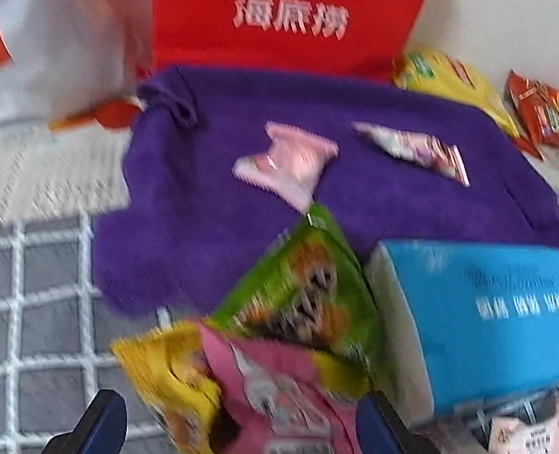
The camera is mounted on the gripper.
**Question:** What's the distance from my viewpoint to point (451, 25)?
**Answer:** About 443 mm

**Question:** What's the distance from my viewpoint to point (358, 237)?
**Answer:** About 262 mm

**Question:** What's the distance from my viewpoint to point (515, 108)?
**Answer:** About 535 mm

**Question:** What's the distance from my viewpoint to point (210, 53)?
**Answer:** About 322 mm

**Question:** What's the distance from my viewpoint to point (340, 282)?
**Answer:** About 167 mm

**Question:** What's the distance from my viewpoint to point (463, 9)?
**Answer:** About 424 mm

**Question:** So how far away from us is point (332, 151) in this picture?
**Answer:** About 293 mm

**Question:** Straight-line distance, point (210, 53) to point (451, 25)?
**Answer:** About 329 mm

